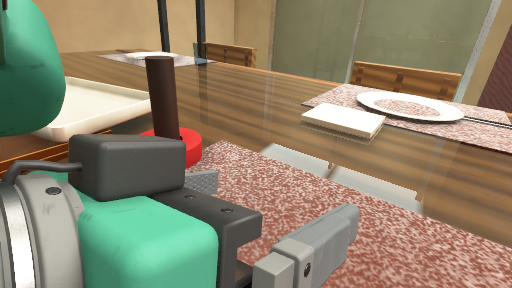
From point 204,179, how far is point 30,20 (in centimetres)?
14.6

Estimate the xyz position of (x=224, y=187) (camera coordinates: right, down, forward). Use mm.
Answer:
(-41, 56, 339)

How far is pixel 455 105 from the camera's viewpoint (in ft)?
2.52

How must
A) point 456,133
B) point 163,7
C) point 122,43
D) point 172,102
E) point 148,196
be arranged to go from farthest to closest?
point 122,43
point 163,7
point 456,133
point 172,102
point 148,196

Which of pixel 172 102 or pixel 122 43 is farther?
pixel 122 43

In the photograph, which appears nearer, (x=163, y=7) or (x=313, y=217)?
(x=313, y=217)

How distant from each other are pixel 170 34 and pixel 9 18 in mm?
3433

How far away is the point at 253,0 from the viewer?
365.7 cm

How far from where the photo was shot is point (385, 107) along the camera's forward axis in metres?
0.71

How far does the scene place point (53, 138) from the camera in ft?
1.26

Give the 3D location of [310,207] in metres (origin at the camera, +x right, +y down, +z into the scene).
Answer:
(0.065, 0.076, 0.311)

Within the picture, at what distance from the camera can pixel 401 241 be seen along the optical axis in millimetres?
269

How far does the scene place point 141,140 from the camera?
0.325 feet

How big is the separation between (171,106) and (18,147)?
10.10 inches

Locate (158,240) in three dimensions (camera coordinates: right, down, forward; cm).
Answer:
(-2.4, 2.4, 6.5)

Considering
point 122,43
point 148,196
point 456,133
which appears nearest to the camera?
point 148,196

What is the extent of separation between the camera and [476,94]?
2.59 meters

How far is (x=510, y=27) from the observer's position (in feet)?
7.20

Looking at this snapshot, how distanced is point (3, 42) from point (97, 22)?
3004 millimetres

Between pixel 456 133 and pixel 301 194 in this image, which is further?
pixel 456 133

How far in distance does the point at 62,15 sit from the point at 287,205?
2.83 meters

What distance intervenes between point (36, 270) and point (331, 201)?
300 millimetres

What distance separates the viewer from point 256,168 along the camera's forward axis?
38.6cm
